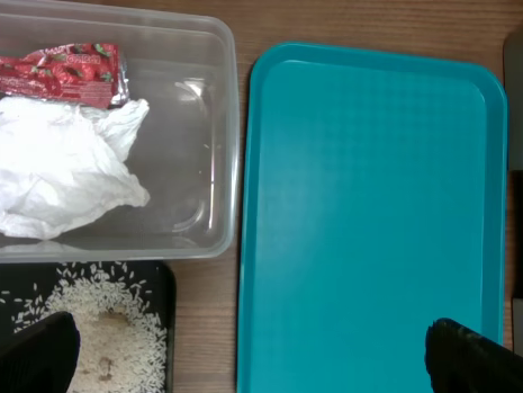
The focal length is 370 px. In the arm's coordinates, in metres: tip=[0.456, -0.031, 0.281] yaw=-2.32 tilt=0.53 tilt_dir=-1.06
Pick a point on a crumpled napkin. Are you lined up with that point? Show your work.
Crumpled napkin: pixel (39, 169)
Going straight down, the gripper lands at: (207, 258)
Offset right in the picture: about -0.147 m
Offset up in the picture: about 0.072 m
Picture right, in the arm's axes = (cos(yaw), sin(yaw)) = (cos(-2.32), sin(-2.32)) = (-0.681, -0.732)
Picture up, in the arm's axes = (-sin(yaw), cos(yaw)) = (0.732, -0.681)
Move = offset right * picture right + offset up * picture up = -0.147 * (-0.681, -0.732) + 0.072 * (0.732, -0.681) = (0.153, 0.059) m
New position = tip + move = (0.456, -0.031) + (0.153, 0.059) = (0.609, 0.028) m
Distance to move = sqrt(0.153^2 + 0.059^2) = 0.164 m
Lined up (within 0.02 m)? 0.164 >= 0.02, so no
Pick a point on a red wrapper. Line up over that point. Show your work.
Red wrapper: pixel (45, 71)
Going straight down, the gripper lands at: (207, 258)
Offset right in the picture: about -0.142 m
Offset up in the picture: about 0.157 m
Picture right, in the arm's axes = (cos(yaw), sin(yaw)) = (cos(-2.32), sin(-2.32)) = (-0.681, -0.732)
Picture up, in the arm's axes = (-sin(yaw), cos(yaw)) = (0.732, -0.681)
Move = offset right * picture right + offset up * picture up = -0.142 * (-0.681, -0.732) + 0.157 * (0.732, -0.681) = (0.212, -0.003) m
New position = tip + move = (0.456, -0.031) + (0.212, -0.003) = (0.668, -0.034) m
Distance to move = sqrt(0.212^2 + (-0.003)^2) = 0.212 m
Lined up already (within 0.02 m)? 0.212 >= 0.02, so no
